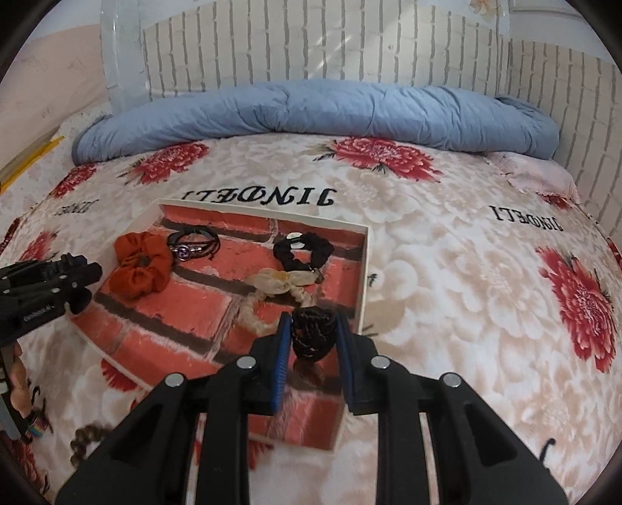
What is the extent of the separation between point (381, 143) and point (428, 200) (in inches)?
11.82

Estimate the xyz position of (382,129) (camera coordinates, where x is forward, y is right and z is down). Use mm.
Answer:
(592, 200, -355)

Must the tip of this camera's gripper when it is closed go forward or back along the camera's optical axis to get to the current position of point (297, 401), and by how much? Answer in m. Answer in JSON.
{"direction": "forward", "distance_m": 0.040}

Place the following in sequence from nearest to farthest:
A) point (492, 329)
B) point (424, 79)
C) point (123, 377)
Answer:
point (123, 377), point (492, 329), point (424, 79)

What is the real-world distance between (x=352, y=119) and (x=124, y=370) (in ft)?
2.340

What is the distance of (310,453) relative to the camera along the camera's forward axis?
13.8 centimetres

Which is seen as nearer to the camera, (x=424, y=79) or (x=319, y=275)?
(x=319, y=275)

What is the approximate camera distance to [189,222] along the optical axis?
33.1 centimetres

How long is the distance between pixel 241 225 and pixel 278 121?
0.445 metres

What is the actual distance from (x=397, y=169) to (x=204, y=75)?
102.0cm

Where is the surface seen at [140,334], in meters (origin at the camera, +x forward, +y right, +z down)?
(0.197, -0.182, 0.084)

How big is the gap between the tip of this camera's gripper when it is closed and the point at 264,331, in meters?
0.083

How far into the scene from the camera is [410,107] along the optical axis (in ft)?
1.858

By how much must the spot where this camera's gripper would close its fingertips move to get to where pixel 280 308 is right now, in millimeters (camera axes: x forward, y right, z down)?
(104, -32, 16)

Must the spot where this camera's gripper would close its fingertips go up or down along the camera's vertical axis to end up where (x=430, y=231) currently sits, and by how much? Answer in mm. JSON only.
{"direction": "up", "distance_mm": 70}

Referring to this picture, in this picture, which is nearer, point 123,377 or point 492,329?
point 123,377

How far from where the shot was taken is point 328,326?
12.3 cm

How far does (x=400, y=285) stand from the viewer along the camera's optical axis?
9.96 inches

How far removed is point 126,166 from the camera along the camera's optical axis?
570mm

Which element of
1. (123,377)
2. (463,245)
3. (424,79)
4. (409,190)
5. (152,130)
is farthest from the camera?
(424,79)

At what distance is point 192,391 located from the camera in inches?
2.44

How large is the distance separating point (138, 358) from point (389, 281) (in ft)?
0.932

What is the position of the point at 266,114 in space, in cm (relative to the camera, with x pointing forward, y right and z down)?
(59.7, -13.1, -40.3)

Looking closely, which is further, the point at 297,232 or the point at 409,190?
the point at 409,190

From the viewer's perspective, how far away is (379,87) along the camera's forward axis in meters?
0.628

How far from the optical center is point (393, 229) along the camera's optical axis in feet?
1.042

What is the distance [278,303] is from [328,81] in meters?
0.785
